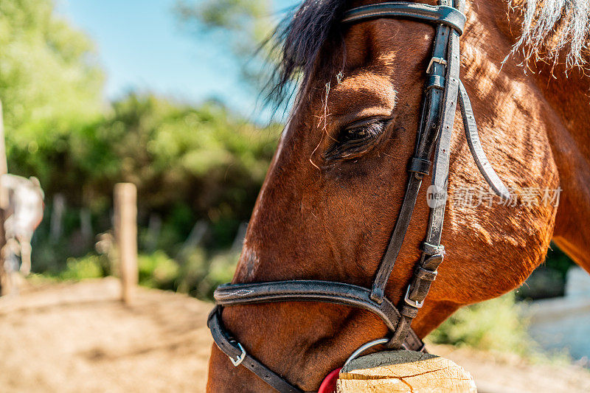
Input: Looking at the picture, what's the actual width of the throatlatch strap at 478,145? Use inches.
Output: 0.6
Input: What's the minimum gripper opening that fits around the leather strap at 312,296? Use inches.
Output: 0.9
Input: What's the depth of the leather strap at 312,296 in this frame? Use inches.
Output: 21.3
